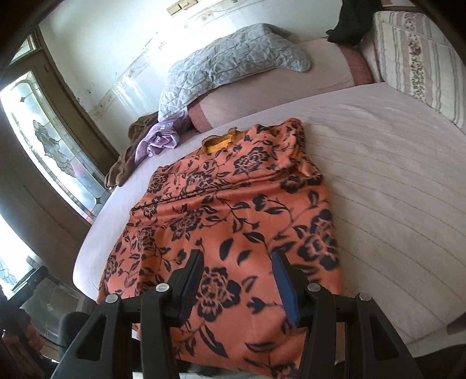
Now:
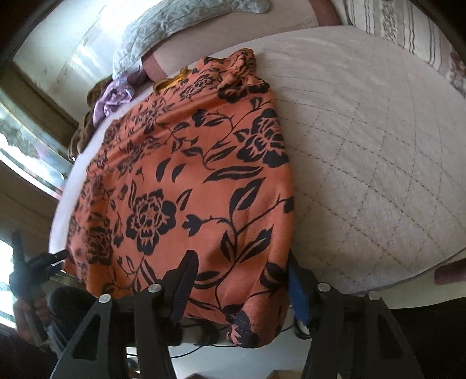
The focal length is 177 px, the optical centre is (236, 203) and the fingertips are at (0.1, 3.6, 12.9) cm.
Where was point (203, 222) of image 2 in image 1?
[266, 305]
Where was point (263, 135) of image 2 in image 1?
[320, 237]
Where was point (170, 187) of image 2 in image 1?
[235, 268]
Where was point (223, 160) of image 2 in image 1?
[285, 254]
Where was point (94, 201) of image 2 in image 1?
[146, 255]
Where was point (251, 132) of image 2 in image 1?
[309, 231]
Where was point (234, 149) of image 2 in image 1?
[295, 244]
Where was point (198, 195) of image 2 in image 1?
[263, 283]
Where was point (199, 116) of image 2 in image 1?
[259, 200]
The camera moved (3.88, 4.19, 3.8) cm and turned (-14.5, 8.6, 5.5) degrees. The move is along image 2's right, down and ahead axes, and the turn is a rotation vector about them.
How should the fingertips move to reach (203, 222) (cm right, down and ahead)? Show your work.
In image 1: (266, 305)
Lens distortion: too large to triangulate
Estimated depth ≈ 13.7 cm
Right of the camera = (x - centre x) · depth / focal length = (203 - 236) · 13.7 / 177 = -2.6 cm
Down from the camera = (y - centre y) · depth / focal length = (222 - 203) · 13.7 / 177 = 1.5 cm
Offset = (right, down, depth) - fingertips = (-2.6, 1.5, 13.7) - (0.1, 3.6, 12.9) = (-2.7, -2.1, 0.8) cm
Between the fingers? no
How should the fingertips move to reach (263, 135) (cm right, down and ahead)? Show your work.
In image 1: (320, 237)
Lens distortion: too large to triangulate
Estimated depth ≈ 14.3 cm
Right of the camera ≈ 2.3 cm
Down from the camera ≈ -5.8 cm
Offset = (right, down, depth) - fingertips = (2.3, -5.8, 14.3) - (0.1, 3.6, 12.9) = (2.2, -9.4, 1.4) cm
Between the fingers? no
